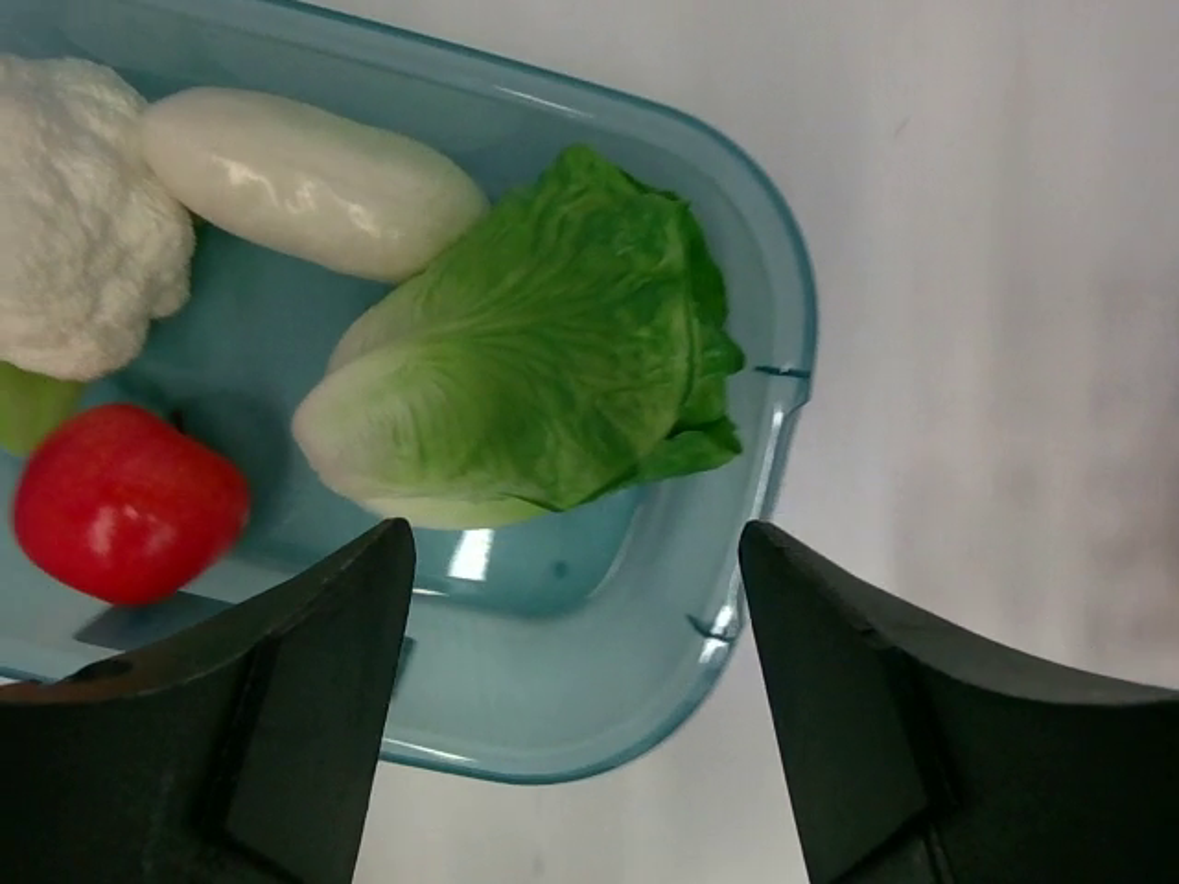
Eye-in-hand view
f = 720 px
Measure the lettuce for me, longest side. Measure in centimeters. Around 16.2 cm.
Would you say the red tomato or the lettuce is farther from the camera? The red tomato.
How far is the teal bowl from where the picture was taken in centimeters? Around 29.2 cm.
